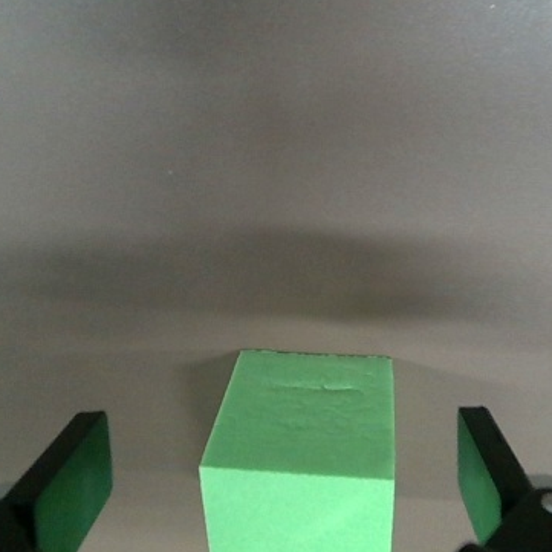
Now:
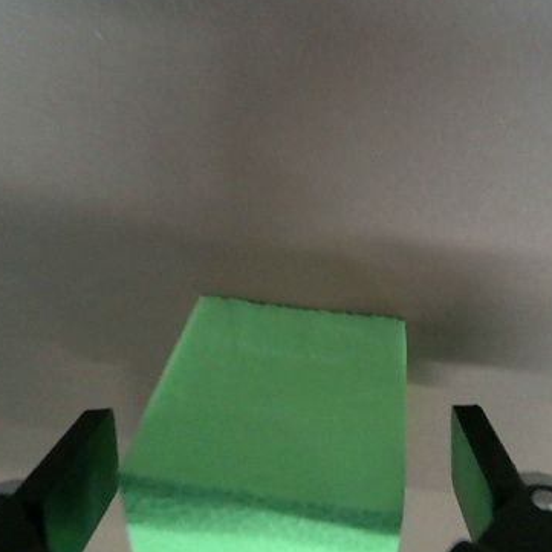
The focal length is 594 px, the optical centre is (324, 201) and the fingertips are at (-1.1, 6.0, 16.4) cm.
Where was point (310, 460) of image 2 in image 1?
[331, 452]
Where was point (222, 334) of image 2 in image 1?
[259, 375]
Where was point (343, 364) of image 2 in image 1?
[348, 390]
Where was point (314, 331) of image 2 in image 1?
[325, 368]
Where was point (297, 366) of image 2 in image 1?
[315, 392]
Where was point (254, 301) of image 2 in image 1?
[280, 351]
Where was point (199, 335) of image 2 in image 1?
[243, 376]
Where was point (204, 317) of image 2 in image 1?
[244, 364]
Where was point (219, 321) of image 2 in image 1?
[256, 367]
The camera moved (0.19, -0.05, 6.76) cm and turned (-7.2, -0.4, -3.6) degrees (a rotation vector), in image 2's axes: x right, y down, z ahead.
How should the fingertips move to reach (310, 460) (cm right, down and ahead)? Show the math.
In image 1: (331, 452)
Lens distortion: small
With the camera's turn undone = (331, 452) rotated by (7.2, 0.4, 3.6) degrees = (322, 368)
Shift in y = 368 − 460 = -92 px
Pixels from centre = 368 − 201 = 167 px
Depth = (focal length × move down − pixels from centre × move ahead) ÷ shift = (594 × (-0.05) − 167 × 6.76) ÷ (-92) = (-29.7 − 1128.92) ÷ (-92) = -1158.62 ÷ (-92) = 12.6 cm
Right of the camera = (x − centre x) × depth ÷ focal length = (310 − 324) × 12.6 ÷ 594 = -0.3 cm
Down from the camera = (y − centre y) × depth ÷ focal length = (460 − 201) × 12.6 ÷ 594 = 5.5 cm
From the fingertips = (right, down, depth) − fingertips = (-0.3, 5.5, 12.6) − (-1.1, 6.0, 16.4) = (0.8, -0.5, -3.8) cm
Is that point where the fingertips would close? maybe
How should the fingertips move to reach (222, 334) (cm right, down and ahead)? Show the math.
In image 1: (259, 375)
Lens distortion: small
With the camera's turn undone = (259, 375) rotated by (7.2, 0.4, 3.6) degrees = (257, 292)
Shift in y = 292 − 334 = -42 px
Pixels from centre = 292 − 201 = 91 px
Depth = (focal length × move down − pixels from centre × move ahead) ÷ shift = (594 × (-0.05) − 91 × 6.76) ÷ (-42) = (-29.7 − 615.16) ÷ (-42) = -644.86 ÷ (-42) = 15.4 cm
Right of the camera = (x − centre x) × depth ÷ focal length = (222 − 324) × 15.4 ÷ 594 = -2.6 cm
Down from the camera = (y − centre y) × depth ÷ focal length = (334 − 201) × 15.4 ÷ 594 = 3.4 cm
From the fingertips = (right, down, depth) − fingertips = (-2.6, 3.4, 15.4) − (-1.1, 6.0, 16.4) = (-1.5, -2.6, -1.0) cm
Is that point where the fingertips would close? no
